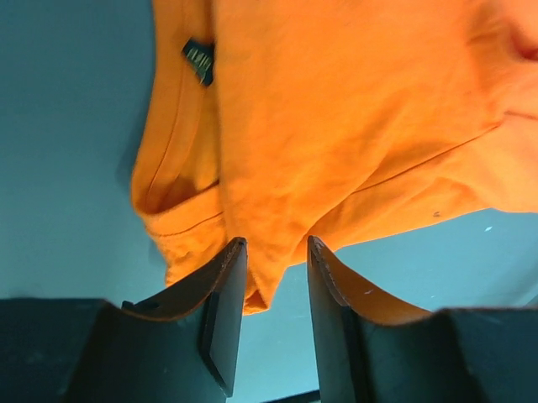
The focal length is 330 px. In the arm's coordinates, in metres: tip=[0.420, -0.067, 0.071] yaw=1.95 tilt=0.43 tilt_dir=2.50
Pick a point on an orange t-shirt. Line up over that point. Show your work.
Orange t-shirt: pixel (336, 126)
Spot straight below the gripper: (249, 195)
Error right in the picture ≈ 0.052 m
Error up in the picture ≈ 0.031 m
Picture right, in the arm's axes = (cos(yaw), sin(yaw)) = (cos(1.95), sin(1.95)) = (-0.370, 0.929)
Picture up, in the arm's axes = (-sin(yaw), cos(yaw)) = (-0.929, -0.370)
Move = error right × picture right + error up × picture up = 0.052 × (-0.370, 0.929) + 0.031 × (-0.929, -0.370) = (-0.048, 0.037) m
Goal = tip + move = (0.420, -0.067) + (-0.048, 0.037) = (0.372, -0.030) m
Length of the move = √((-0.048)² + 0.037²) = 0.061 m
Lined up before moving (within 0.02 m)? 0.061 ≥ 0.02, so no
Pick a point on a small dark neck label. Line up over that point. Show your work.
Small dark neck label: pixel (197, 60)
Spot straight below the gripper: (249, 195)
Error right in the picture ≈ -0.016 m
Error up in the picture ≈ 0.072 m
Picture right, in the arm's axes = (cos(yaw), sin(yaw)) = (cos(1.95), sin(1.95)) = (-0.370, 0.929)
Picture up, in the arm's axes = (-sin(yaw), cos(yaw)) = (-0.929, -0.370)
Move = error right × picture right + error up × picture up = -0.016 × (-0.370, 0.929) + 0.072 × (-0.929, -0.370) = (-0.061, -0.042) m
Goal = tip + move = (0.420, -0.067) + (-0.061, -0.042) = (0.359, -0.109) m
Length of the move = √((-0.061)² + (-0.042)²) = 0.074 m
Lined up before moving (within 0.02 m)? 0.074 ≥ 0.02, so no
